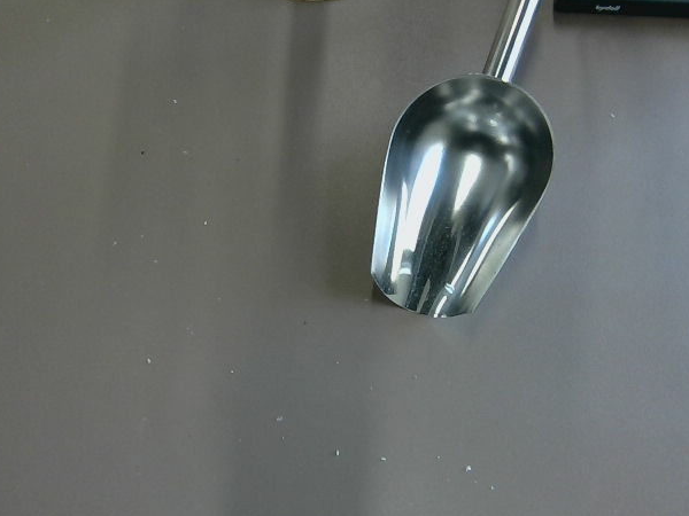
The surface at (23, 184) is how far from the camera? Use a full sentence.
The surface at (23, 184) lies at roughly 38.1 centimetres from the camera.
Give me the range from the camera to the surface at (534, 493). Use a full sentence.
The z-distance from the camera to the surface at (534, 493) is 31.7 centimetres.
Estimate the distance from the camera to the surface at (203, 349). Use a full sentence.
In this image, the depth of the surface at (203, 349) is roughly 35.1 centimetres.
